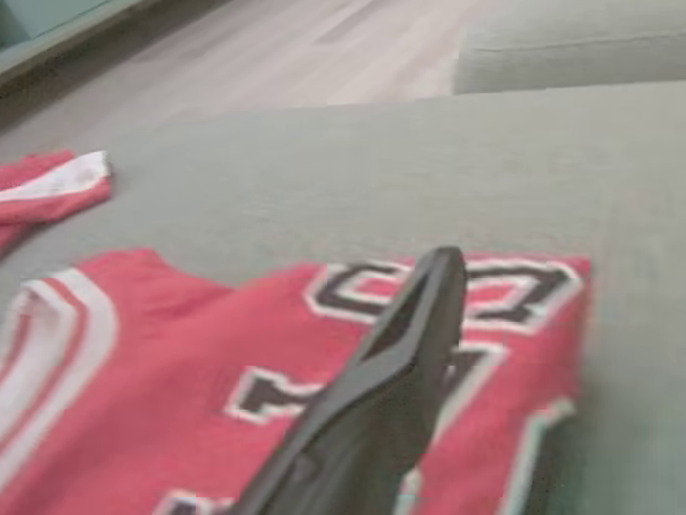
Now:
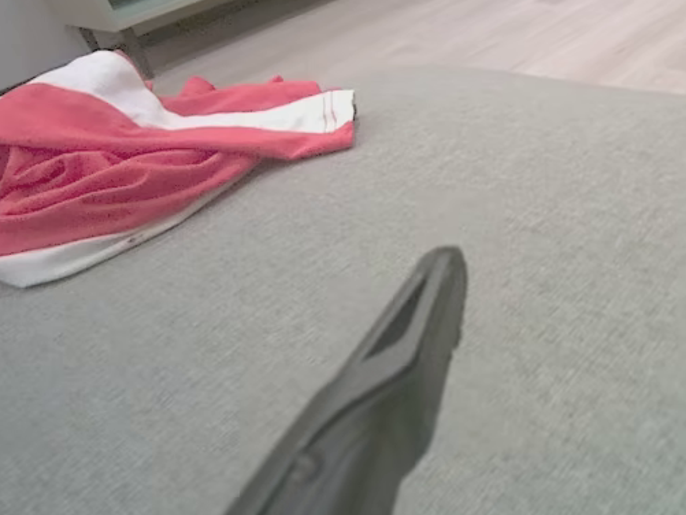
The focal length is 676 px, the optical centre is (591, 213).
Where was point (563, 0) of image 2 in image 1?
[341, 38]
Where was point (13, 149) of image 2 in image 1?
out of view
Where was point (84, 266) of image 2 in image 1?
out of view
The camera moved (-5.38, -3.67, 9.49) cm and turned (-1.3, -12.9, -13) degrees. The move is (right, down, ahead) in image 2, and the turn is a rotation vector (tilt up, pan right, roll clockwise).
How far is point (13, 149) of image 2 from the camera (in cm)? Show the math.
In image 1: out of view, so can't triangulate
Depth by eye ~ 30.8 cm
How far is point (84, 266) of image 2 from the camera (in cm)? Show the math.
In image 1: out of view, so can't triangulate
Depth by eye ~ 28.9 cm
